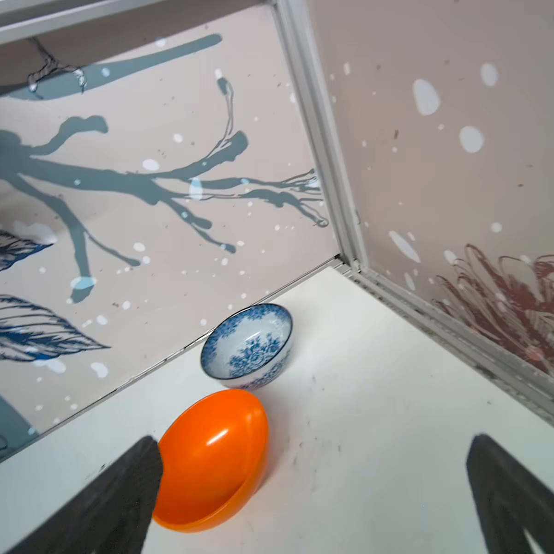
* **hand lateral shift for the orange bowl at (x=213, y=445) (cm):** left 10
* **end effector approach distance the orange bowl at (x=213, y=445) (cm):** 14
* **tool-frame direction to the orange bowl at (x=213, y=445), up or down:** down
